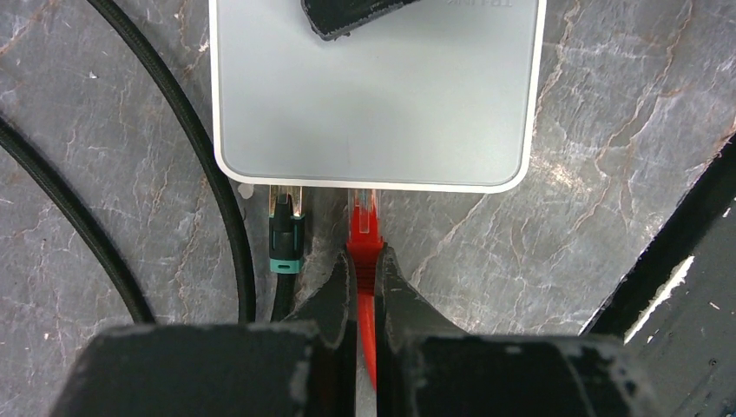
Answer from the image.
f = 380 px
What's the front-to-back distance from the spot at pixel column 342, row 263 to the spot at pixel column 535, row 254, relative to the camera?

2.8 cm

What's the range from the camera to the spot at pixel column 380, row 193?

14.7 cm

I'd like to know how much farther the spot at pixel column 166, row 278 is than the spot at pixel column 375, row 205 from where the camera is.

2.1 cm

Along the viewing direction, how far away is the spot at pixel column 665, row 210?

14.7 cm

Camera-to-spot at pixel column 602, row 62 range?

13.7 cm

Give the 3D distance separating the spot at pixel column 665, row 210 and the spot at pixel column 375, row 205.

11.5 cm

